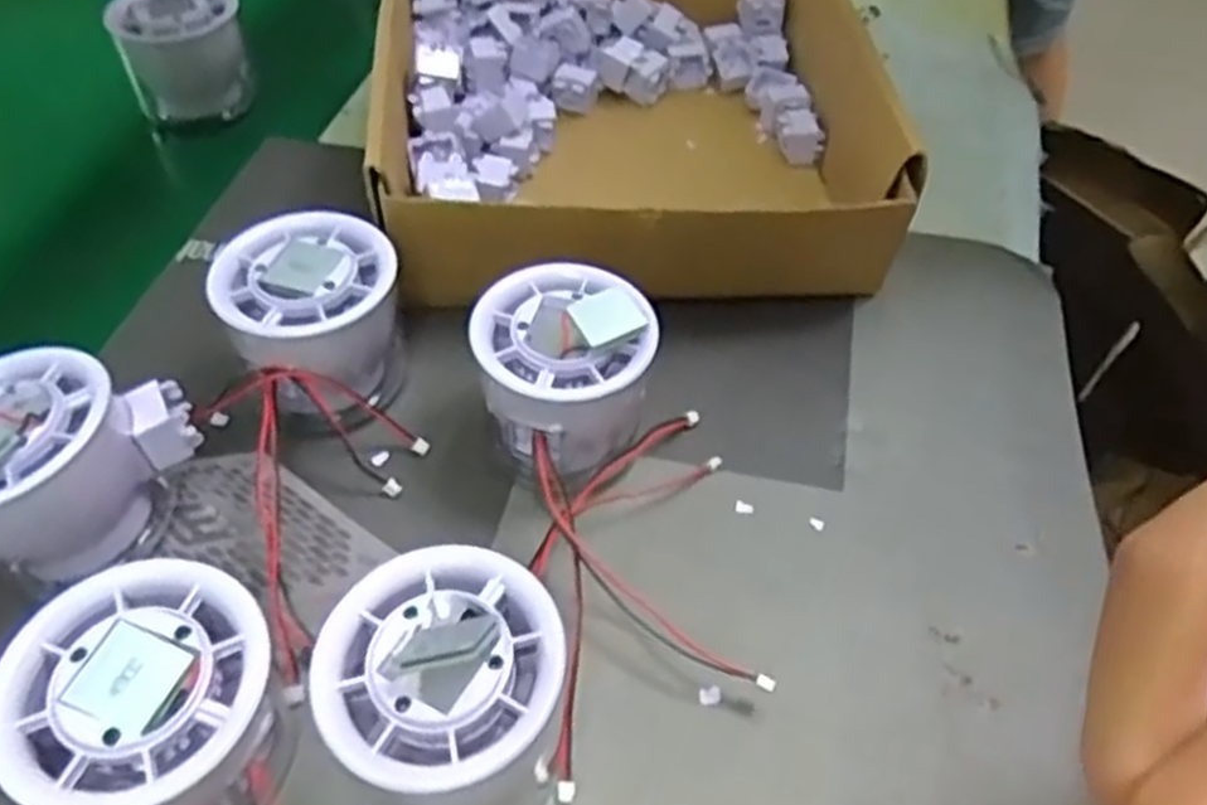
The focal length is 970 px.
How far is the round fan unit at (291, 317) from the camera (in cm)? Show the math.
Edge pixels: (204, 295), (397, 295)
Physical size ≈ 6.5 cm
Size in pixels = 397 - 204 = 193 px
Distance = focal length × physical size / size in pixels = 970 × 6.5 / 193 = 32.7 cm
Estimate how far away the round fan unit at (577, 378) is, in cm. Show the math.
Edge pixels: (563, 262), (563, 477)
Physical size ≈ 7.1 cm
Size in pixels = 477 - 262 = 215 px
Distance = focal length × physical size / size in pixels = 970 × 7.1 / 215 = 32.0 cm
